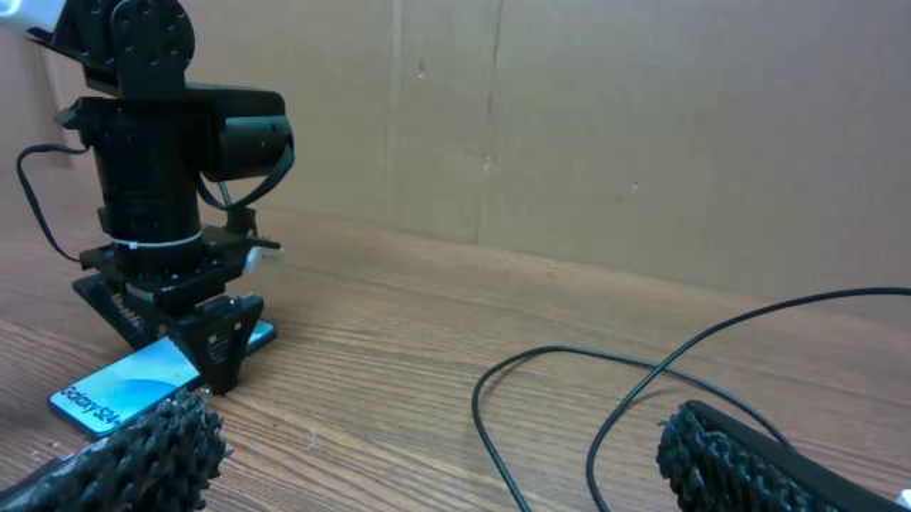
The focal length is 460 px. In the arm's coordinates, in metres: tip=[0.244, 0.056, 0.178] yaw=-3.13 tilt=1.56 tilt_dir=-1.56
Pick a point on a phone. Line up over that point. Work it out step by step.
Phone: at (108, 398)
Where the gripper would land: below the picture
Offset right in the picture ≈ -0.241 m
Offset up in the picture ≈ 0.185 m
Picture right, in the arm's axes = (cos(yaw), sin(yaw)) = (cos(-3.13), sin(-3.13)) = (-1.000, -0.012)
Picture up, in the arm's axes = (-sin(yaw), cos(yaw)) = (0.012, -1.000)
Move = offset right * picture right + offset up * picture up = -0.241 * (-1.000, -0.012) + 0.185 * (0.012, -1.000) = (0.243, -0.182) m
Target = tip + move = (0.244, 0.056) + (0.243, -0.182) = (0.487, -0.126) m
Length of the move = sqrt(0.243^2 + (-0.182)^2) = 0.304 m
Lined up already (within 0.02 m)? 0.304 >= 0.02, so no
